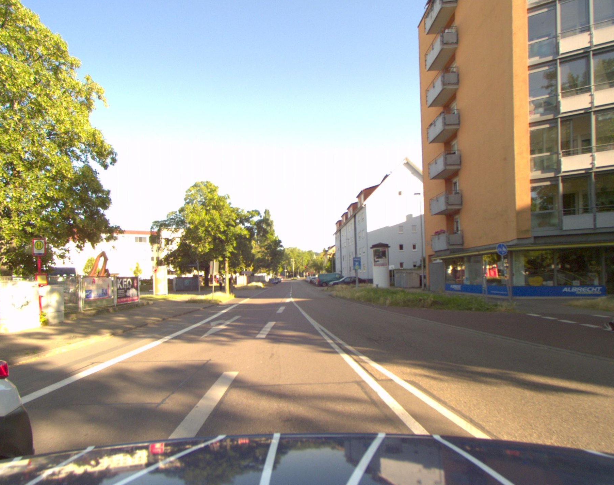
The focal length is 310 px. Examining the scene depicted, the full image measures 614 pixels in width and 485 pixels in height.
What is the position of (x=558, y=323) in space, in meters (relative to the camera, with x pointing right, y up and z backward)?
(8.05, -2.69, -10.71)

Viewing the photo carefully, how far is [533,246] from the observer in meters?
16.3

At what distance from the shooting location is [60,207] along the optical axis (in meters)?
12.2

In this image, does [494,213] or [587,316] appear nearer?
[587,316]

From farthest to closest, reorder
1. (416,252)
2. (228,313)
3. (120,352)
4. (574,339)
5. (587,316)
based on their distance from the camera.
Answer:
(416,252) > (228,313) > (587,316) > (574,339) > (120,352)

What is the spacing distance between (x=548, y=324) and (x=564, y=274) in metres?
10.3

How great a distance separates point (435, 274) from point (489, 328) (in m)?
17.5

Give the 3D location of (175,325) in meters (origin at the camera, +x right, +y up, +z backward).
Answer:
(-5.27, -3.27, -11.54)

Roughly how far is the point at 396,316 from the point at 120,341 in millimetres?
10148

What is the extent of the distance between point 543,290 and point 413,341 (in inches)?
497

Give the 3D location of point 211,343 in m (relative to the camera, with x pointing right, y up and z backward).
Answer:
(-2.62, -2.72, -7.87)

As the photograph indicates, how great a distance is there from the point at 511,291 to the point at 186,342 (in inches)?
662

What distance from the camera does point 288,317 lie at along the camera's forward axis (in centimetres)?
1273

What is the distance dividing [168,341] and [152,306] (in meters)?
11.0

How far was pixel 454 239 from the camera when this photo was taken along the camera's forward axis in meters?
22.4

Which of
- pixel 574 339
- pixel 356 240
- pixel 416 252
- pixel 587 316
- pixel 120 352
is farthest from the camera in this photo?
pixel 356 240

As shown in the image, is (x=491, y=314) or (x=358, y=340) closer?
(x=358, y=340)

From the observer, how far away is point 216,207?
24.5 meters

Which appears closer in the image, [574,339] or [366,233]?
[574,339]

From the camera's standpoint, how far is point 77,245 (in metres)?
15.5

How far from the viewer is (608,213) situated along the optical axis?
645 inches

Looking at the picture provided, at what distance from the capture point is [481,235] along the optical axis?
2045cm

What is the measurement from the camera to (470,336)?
29.4 ft
